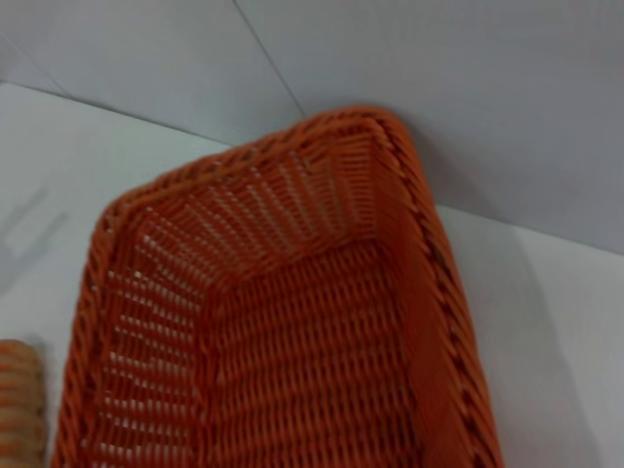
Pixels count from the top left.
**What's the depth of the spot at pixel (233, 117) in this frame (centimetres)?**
45.0

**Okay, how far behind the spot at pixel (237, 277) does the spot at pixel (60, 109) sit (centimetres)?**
25.2

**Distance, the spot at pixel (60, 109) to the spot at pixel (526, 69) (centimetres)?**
60.3

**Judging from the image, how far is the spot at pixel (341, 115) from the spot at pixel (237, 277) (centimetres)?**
16.8

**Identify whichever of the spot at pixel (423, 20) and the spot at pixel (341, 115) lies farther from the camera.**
spot at pixel (341, 115)

